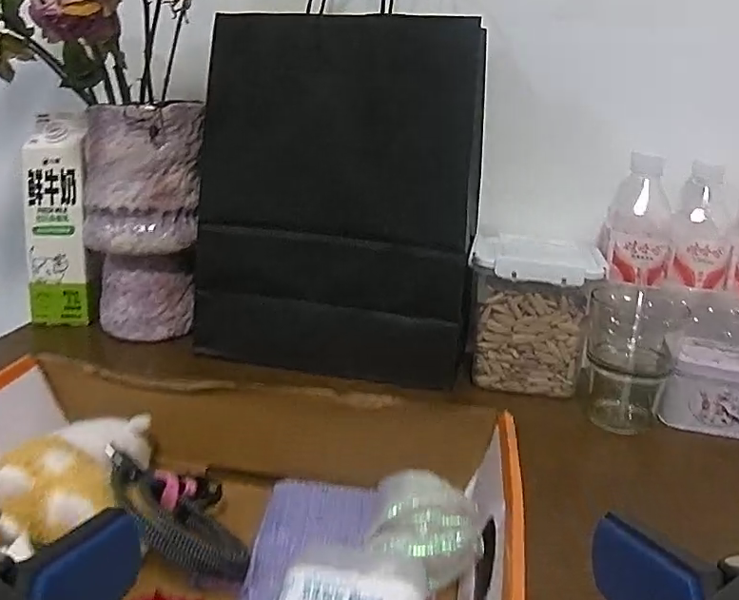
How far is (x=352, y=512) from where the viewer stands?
0.415m

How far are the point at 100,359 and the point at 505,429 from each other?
0.427 m

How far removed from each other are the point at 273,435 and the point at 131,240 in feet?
1.011

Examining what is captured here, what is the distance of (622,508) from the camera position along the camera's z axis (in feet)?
1.475

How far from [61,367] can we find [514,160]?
458 millimetres

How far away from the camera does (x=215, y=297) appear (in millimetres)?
666

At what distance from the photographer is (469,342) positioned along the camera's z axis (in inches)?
25.32

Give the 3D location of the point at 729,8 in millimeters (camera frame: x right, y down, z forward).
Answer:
(350, -291, 586)

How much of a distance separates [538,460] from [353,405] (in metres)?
0.167

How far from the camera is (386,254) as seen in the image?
617 millimetres

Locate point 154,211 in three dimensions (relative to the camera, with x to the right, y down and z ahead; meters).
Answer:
(-0.206, -0.087, 0.658)

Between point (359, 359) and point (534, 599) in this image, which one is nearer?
point (534, 599)

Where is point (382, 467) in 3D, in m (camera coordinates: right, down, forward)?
(0.008, 0.106, 0.442)

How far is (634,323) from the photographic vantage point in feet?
1.922

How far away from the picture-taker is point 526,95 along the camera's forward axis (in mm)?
661

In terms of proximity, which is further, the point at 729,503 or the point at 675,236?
the point at 675,236

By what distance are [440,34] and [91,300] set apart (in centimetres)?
46.3

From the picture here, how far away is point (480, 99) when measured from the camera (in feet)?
1.866

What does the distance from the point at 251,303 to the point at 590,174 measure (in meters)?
0.350

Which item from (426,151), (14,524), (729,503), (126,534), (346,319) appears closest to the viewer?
(126,534)

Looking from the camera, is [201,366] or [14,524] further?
[201,366]

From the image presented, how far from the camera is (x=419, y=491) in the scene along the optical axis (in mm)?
350

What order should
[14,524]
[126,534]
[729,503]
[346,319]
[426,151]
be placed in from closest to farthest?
[126,534], [14,524], [729,503], [426,151], [346,319]
